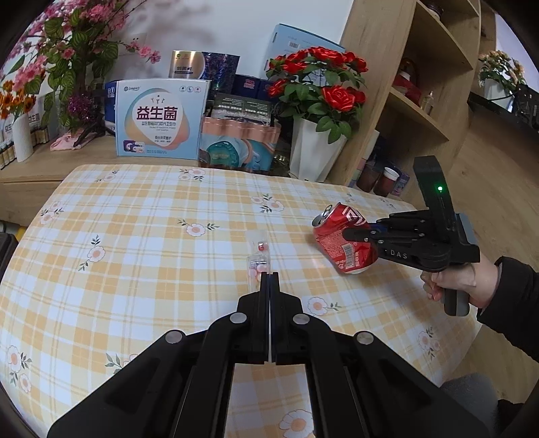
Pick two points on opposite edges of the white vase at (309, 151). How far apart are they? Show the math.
Actual size ≈ 13.9 cm
Opposite edges: (291, 144), (334, 162)
Size in pixels = √((334 - 291)² + (162 - 144)²) = 47 px
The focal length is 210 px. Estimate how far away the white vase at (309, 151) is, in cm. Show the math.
Depth = focal length × actual size / size in pixels = 210 × 13.9 / 47 = 62.1 cm
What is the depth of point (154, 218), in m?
0.316
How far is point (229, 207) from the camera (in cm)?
39.0
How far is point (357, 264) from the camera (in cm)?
27.8
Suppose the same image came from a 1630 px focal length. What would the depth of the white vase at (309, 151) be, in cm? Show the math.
Depth = focal length × actual size / size in pixels = 1630 × 13.9 / 47 = 482.1 cm
